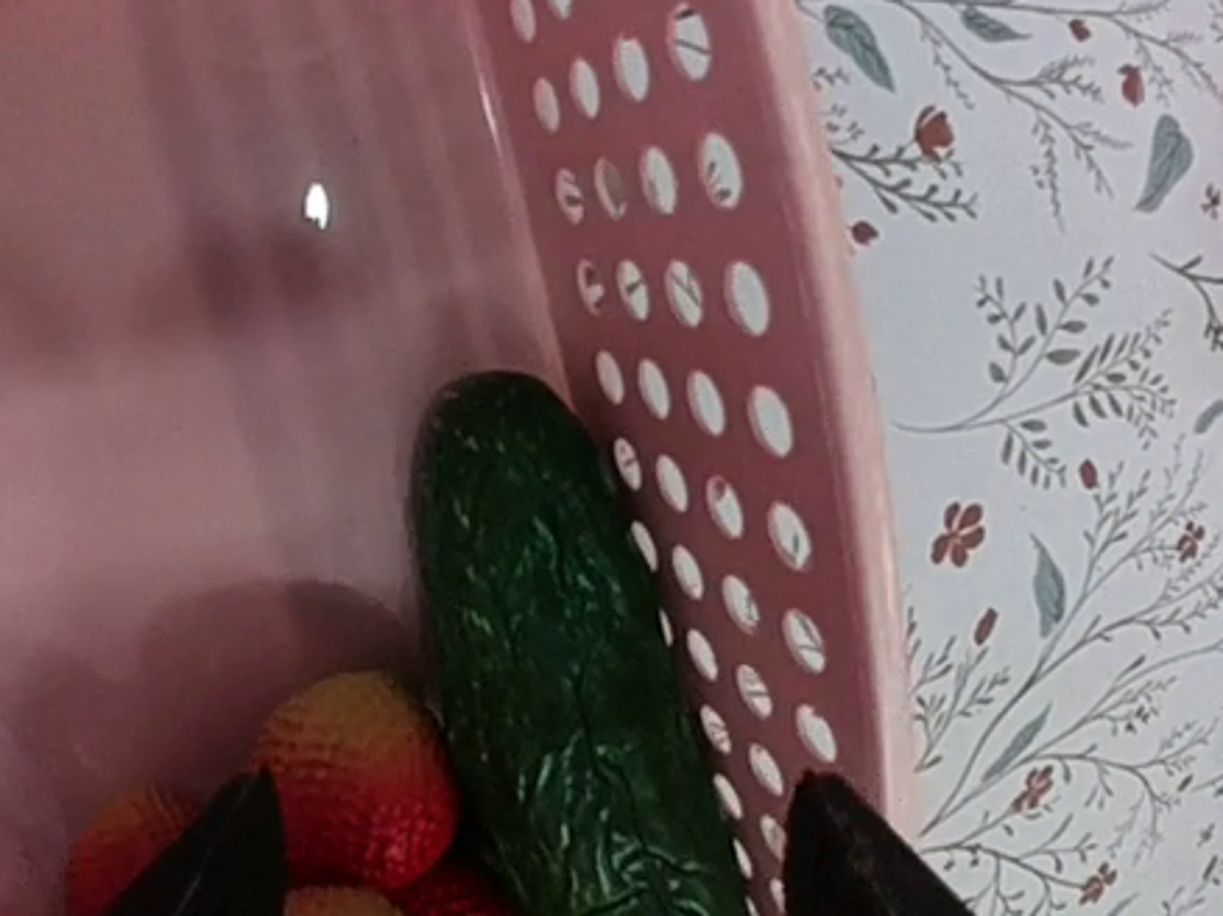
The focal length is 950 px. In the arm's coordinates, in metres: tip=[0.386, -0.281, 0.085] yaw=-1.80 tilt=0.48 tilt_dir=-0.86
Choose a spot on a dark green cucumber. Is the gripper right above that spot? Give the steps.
Dark green cucumber: pixel (557, 716)
Spot straight below the gripper: (436, 644)
Gap right in the image: about 0.016 m
Gap up in the image: about -0.008 m
Image right, in the arm's axes = (cos(yaw), sin(yaw)) = (cos(-1.80), sin(-1.80)) = (-0.227, -0.974)
Image up, in the arm's axes = (-sin(yaw), cos(yaw)) = (0.974, -0.227)
Move = gap right * image right + gap up * image up = 0.016 * (-0.227, -0.974) + (-0.008) * (0.974, -0.227) = (-0.011, -0.014) m
Goal = tip + move = (0.386, -0.281) + (-0.011, -0.014) = (0.375, -0.295) m
Length of the move = sqrt((-0.011)^2 + (-0.014)^2) = 0.018 m
Lined up (within 0.02 m)? 0.018 < 0.02, so yes
